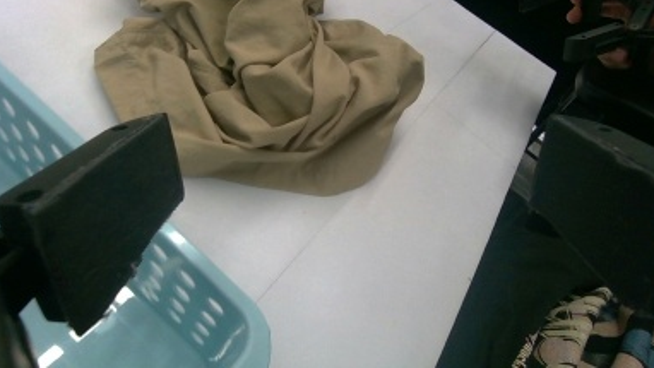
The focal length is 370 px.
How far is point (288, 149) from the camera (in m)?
0.236
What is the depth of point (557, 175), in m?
0.082
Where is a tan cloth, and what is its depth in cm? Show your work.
Location: (285, 89)
Endpoints: (98, 76), (422, 76)
Span in pixels = 422 - 98 = 324 px
True span ~ 21.5 cm
Depth = focal length * true span / span in pixels = 370 * 21.5 / 324 = 24.6 cm
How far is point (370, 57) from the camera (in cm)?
25.1
